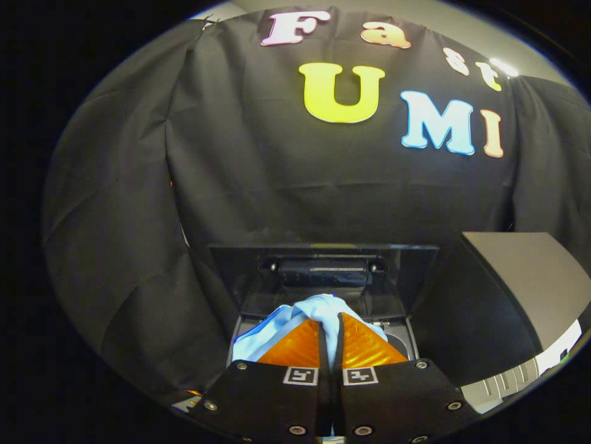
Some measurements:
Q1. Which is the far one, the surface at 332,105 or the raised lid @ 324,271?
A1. surface at 332,105

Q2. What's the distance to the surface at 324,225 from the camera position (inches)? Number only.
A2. 30.5

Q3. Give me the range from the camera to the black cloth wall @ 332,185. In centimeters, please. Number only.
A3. 71.3

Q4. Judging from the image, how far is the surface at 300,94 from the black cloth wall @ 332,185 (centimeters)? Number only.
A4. 41.0

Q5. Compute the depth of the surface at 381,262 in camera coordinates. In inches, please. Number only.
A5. 11.4

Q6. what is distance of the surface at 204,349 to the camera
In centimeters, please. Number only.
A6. 69.8

